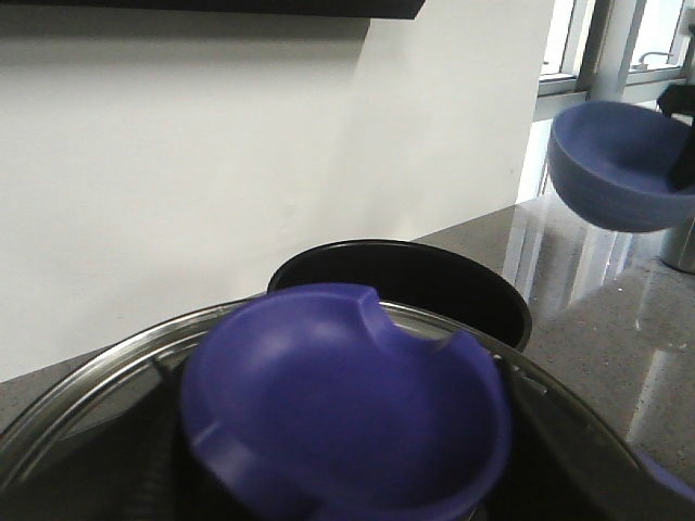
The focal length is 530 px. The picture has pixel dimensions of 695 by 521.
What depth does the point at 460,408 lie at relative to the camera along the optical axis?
99 millimetres

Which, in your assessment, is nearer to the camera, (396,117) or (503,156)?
(396,117)

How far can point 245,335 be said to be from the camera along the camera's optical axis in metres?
0.11

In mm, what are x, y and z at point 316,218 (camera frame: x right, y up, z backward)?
(-37, 24, -629)

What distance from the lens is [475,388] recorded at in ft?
0.33

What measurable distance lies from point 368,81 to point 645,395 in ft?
1.37

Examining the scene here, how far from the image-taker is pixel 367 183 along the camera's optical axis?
0.66 metres

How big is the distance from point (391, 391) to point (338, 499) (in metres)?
0.03

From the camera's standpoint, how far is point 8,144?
398 millimetres

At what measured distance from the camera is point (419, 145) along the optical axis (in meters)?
0.70

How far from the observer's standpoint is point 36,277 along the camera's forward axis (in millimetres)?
445

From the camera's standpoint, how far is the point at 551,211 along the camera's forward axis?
0.91 m

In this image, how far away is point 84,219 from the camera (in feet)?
1.49

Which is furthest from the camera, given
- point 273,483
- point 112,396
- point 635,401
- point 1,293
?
point 635,401

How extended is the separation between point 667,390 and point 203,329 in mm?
481

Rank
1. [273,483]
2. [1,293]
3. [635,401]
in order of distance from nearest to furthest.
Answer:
1. [273,483]
2. [1,293]
3. [635,401]

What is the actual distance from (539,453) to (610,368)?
0.51 meters

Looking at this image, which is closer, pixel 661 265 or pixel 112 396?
pixel 112 396

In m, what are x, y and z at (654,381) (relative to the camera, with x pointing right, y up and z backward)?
(0.289, -0.135, -0.511)

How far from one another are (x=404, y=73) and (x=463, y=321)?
0.33 m

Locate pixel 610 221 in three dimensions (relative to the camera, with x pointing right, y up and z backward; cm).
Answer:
(22.5, 1.4, -46.2)

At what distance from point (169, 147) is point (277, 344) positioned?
0.40 metres
